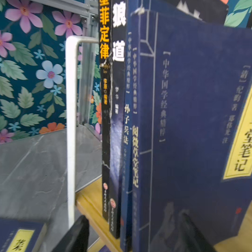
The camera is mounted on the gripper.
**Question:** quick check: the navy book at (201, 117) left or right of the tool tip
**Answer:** right

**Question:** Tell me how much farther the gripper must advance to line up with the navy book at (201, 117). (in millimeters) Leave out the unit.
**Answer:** 38

